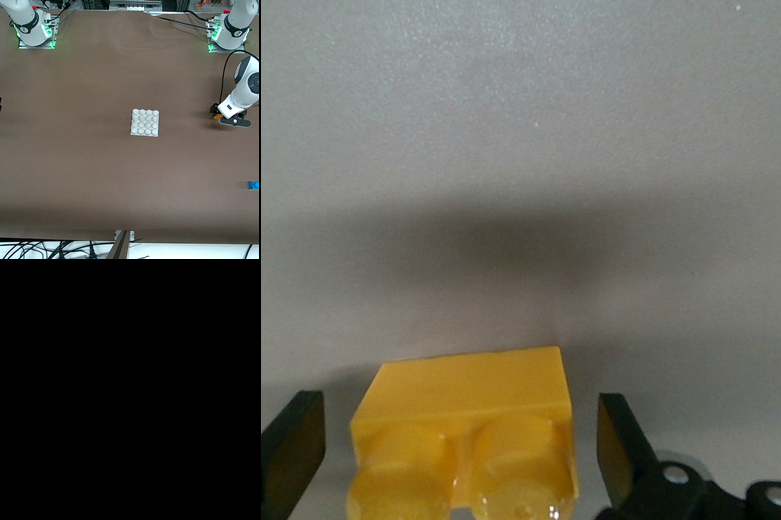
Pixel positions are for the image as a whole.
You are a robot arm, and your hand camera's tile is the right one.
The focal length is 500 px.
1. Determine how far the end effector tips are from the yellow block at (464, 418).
31 millimeters
